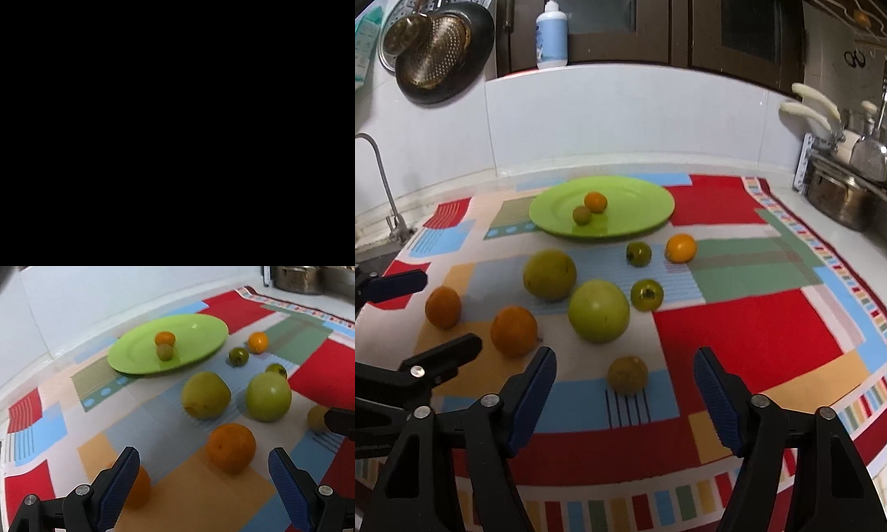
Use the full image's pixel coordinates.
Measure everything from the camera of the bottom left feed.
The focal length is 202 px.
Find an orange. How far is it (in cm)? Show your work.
Position in the image: (232, 448)
Edges: (217, 468), (245, 426)
Span in pixels = sqrt((245 - 217)**2 + (468 - 426)**2) = 50 px
Real span ~ 4.0 cm
Depth = focal length * real span / span in pixels = 202 * 4.0 / 50 = 16.2 cm
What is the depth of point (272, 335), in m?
0.339
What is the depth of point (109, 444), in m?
0.204
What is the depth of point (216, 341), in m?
0.312
